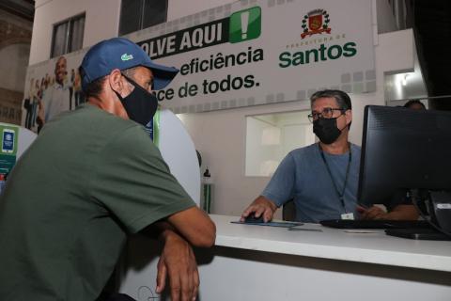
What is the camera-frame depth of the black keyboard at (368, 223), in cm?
124.5
